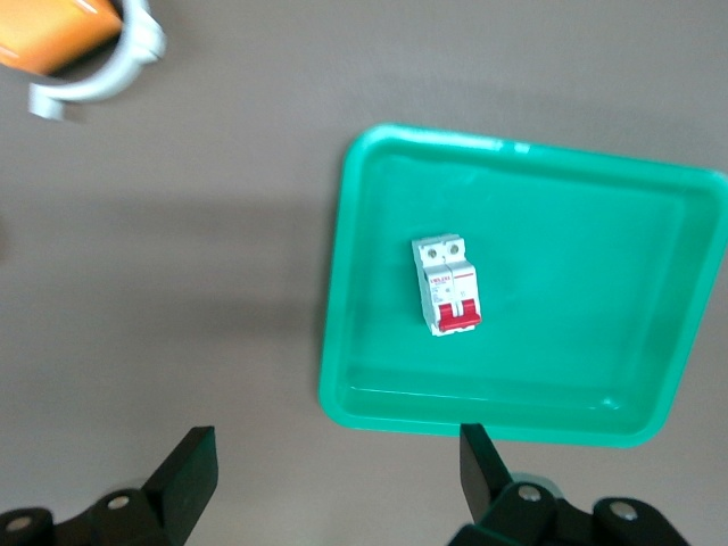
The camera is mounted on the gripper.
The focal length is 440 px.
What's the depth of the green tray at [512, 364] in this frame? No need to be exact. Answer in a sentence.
Measured from the camera, the green tray at [512, 364] is 417mm away.

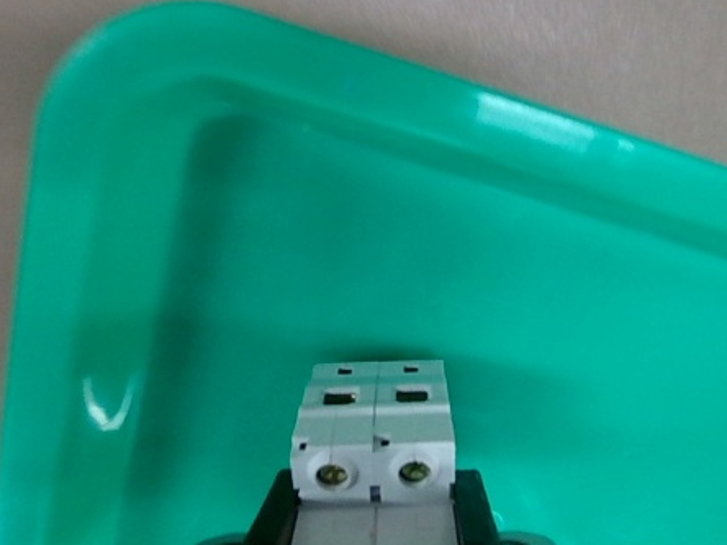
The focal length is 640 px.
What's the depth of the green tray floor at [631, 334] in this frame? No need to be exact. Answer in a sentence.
Measured from the camera, the green tray floor at [631, 334] is 174mm away.

